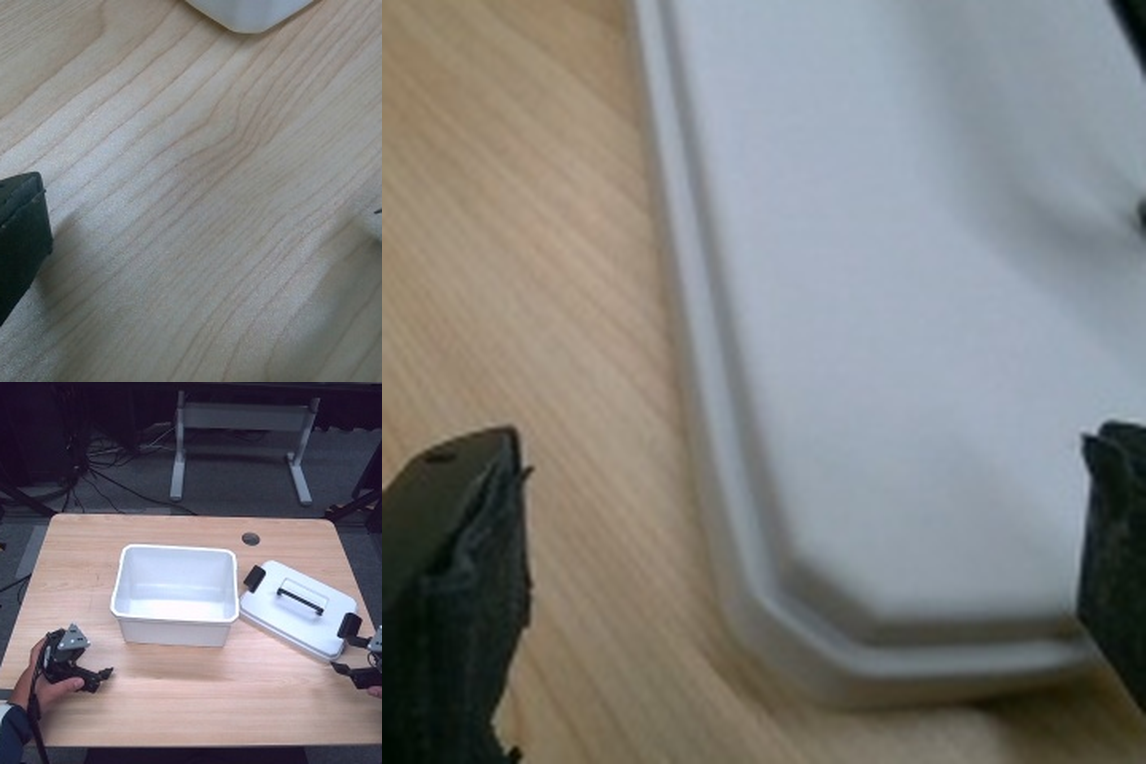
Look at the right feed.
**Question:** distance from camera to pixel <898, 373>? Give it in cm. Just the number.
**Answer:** 15.6

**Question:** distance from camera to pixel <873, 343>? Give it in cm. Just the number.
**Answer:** 15.9

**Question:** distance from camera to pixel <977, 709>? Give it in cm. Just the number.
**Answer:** 16.1

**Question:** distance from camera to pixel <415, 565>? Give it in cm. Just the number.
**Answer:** 7.1

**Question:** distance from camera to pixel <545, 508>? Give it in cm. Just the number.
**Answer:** 16.4

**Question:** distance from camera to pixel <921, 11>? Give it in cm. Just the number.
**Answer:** 20.5

